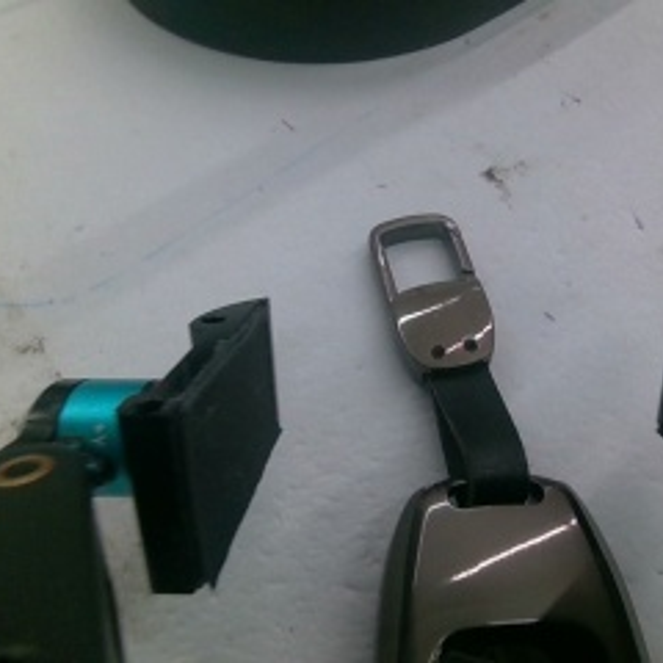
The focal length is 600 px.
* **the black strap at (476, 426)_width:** 1.3 cm
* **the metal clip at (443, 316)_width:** 2.0 cm
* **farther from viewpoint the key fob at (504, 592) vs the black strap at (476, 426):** the black strap
